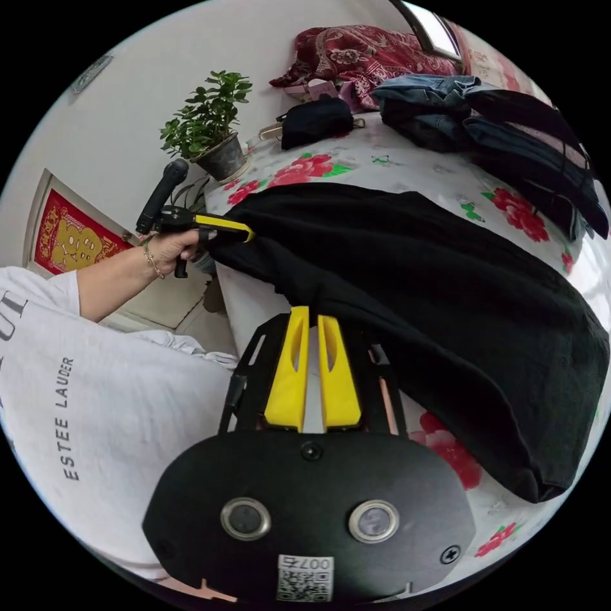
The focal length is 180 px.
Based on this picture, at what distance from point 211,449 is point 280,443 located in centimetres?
2.3

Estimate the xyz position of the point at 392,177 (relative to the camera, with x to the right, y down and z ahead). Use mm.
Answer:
(184, -274, 304)

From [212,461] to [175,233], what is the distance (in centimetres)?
30.4

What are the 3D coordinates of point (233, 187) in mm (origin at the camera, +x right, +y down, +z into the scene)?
(-275, -455, 583)

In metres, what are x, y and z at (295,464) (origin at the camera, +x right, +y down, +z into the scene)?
(-0.003, 0.045, 0.039)

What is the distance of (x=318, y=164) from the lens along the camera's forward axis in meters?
0.422

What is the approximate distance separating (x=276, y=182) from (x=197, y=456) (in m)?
0.592

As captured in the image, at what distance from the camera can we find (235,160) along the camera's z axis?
0.576 m

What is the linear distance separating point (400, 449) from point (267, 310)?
240 mm

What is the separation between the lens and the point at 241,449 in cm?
4.2

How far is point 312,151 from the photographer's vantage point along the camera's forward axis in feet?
1.560

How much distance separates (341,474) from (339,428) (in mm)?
20

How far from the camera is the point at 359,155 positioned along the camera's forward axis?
0.376 m

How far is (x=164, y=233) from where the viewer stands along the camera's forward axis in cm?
22.1

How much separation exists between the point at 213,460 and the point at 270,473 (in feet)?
0.061

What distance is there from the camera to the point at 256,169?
0.577 metres

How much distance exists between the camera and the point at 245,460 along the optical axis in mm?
40

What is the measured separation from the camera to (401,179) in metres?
0.294
